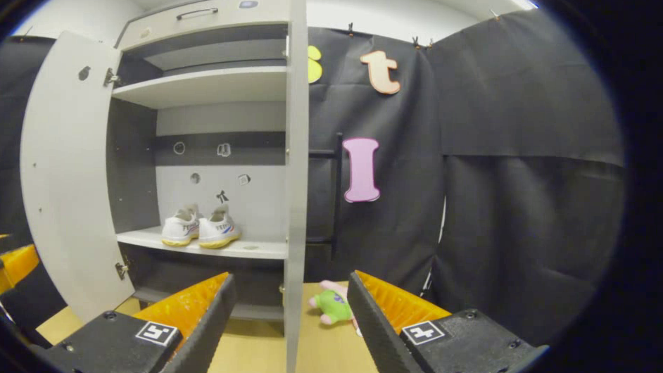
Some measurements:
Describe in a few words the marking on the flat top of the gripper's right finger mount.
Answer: A black-and-white square marker
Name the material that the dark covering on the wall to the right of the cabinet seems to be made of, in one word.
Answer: Fabric
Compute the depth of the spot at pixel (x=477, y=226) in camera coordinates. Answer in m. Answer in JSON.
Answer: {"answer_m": 0.830}
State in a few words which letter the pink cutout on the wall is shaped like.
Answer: A capital letter I
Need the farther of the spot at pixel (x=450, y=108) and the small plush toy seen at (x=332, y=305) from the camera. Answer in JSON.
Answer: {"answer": "spot at pixel (x=450, y=108)"}
